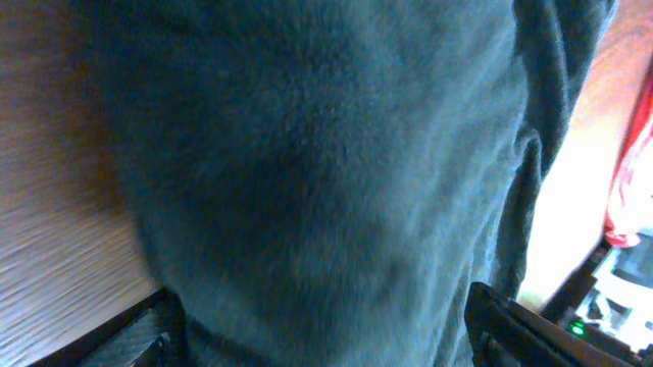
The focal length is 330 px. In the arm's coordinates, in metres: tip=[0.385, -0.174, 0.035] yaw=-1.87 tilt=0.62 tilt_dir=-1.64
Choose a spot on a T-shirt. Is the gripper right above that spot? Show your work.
T-shirt: pixel (339, 127)
Where the gripper would land: (288, 266)
Error right in the image ≈ 0.023 m
Error up in the image ≈ 0.045 m
Image right, in the arm's axes = (cos(yaw), sin(yaw)) = (cos(-1.87), sin(-1.87)) = (-0.295, -0.956)
Image up, in the arm's axes = (-sin(yaw), cos(yaw)) = (0.956, -0.295)
Move = error right · image right + error up · image up = 0.023 · (-0.295, -0.956) + 0.045 · (0.956, -0.295) = (0.036, -0.035) m
New position = tip + move = (0.385, -0.174) + (0.036, -0.035) = (0.421, -0.209) m
Distance to move = √(0.036² + (-0.035)²) = 0.050 m
Lined up (within 0.02 m)? 0.050 ≥ 0.02, so no
